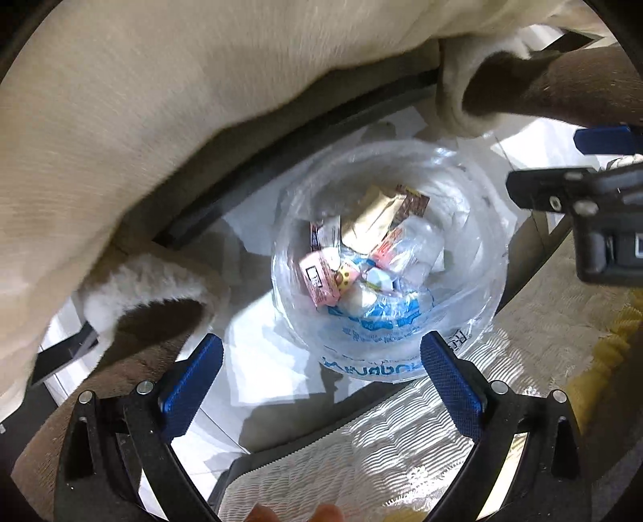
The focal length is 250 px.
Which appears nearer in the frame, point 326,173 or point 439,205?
point 326,173

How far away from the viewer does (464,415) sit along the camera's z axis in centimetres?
6.4

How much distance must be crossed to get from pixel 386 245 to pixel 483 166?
0.26m

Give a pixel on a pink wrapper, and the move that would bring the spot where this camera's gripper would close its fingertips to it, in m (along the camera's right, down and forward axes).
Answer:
[317,277], offset (-0.007, -0.024, 0.170)

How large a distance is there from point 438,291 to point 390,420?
19.3cm

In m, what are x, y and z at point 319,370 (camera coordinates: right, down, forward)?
(-0.006, 0.173, 0.397)

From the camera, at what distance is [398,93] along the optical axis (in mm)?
240

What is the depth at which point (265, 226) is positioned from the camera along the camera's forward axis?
36.4 centimetres

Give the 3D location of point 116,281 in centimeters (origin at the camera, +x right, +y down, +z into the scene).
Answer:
(-20.2, 1.2, 18.1)

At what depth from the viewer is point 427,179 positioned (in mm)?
266

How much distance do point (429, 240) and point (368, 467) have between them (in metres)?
0.28

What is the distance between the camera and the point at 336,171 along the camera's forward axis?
0.734ft

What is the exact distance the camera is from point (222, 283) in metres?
0.29

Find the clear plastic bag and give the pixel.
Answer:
[386, 345]

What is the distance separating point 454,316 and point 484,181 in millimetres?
163

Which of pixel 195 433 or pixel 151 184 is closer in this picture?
pixel 151 184

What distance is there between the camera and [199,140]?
0.08 m

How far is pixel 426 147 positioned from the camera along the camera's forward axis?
0.642ft

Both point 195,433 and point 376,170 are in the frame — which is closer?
point 376,170
